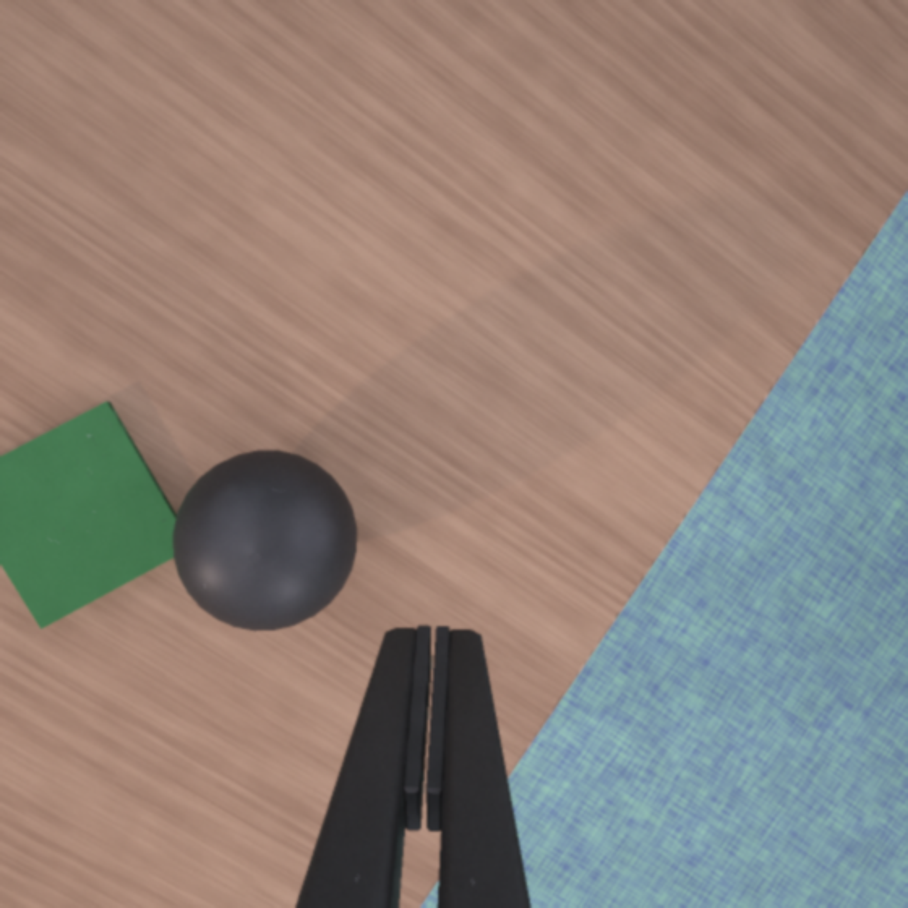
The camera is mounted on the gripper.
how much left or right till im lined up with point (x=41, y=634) Left: 6.3 inches.
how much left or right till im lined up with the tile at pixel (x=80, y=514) Left: 5.6 inches.
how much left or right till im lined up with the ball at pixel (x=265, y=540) Left: 2.3 inches.
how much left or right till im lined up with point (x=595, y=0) Right: 2.1 inches.
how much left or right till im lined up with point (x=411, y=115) Left: 0.8 inches.
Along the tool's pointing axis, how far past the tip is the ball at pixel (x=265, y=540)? 3.6 inches.
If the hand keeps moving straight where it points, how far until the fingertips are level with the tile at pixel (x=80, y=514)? 5.1 inches.
